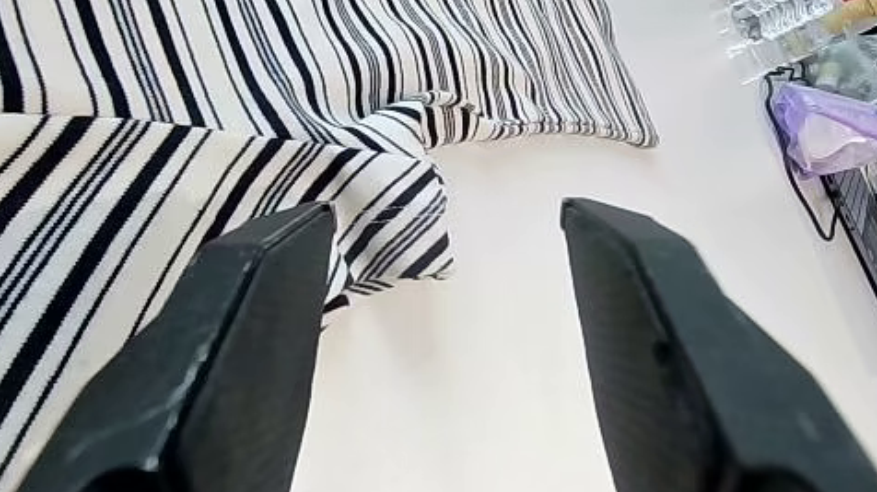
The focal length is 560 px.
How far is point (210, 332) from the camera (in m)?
0.062
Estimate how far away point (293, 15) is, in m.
0.174
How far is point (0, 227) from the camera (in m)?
0.103
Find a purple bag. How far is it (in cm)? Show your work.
Position in the image: (833, 133)
Edges: (824, 92), (846, 170)
Size in the image = √((846 - 824)² + (170 - 92)²) = 81 px
Real size ≈ 9.3 cm
Depth = focal length · real size / size in the image = 560 · 9.3 / 81 = 64.3 cm
